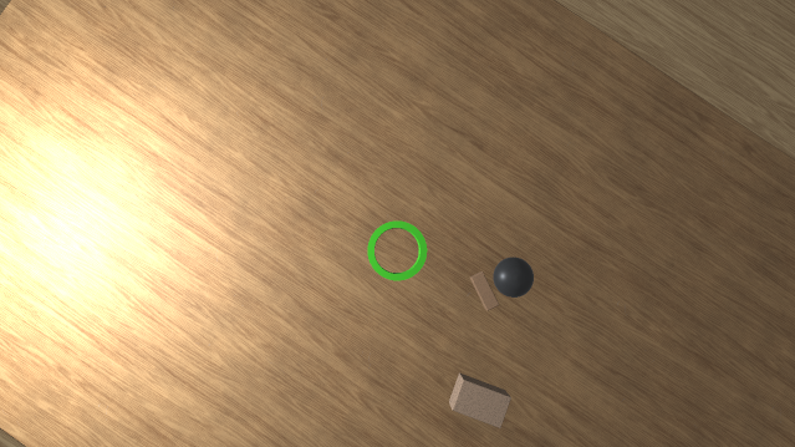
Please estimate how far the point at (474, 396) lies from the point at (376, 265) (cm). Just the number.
26.1

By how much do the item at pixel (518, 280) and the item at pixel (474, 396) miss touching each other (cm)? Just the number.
14.9

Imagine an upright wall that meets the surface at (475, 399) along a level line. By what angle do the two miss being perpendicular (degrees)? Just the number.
0

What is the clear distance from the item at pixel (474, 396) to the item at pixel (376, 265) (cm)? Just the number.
18.2

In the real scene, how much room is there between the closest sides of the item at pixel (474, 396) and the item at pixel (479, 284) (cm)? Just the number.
11.4

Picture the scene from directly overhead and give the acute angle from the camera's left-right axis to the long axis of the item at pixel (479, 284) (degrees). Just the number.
64

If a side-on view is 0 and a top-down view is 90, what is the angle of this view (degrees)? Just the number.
88

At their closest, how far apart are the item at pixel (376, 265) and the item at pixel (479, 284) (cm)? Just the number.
8.3

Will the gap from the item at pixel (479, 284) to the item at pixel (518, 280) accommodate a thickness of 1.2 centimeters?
no

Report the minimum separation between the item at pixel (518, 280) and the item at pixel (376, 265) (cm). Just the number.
11.6

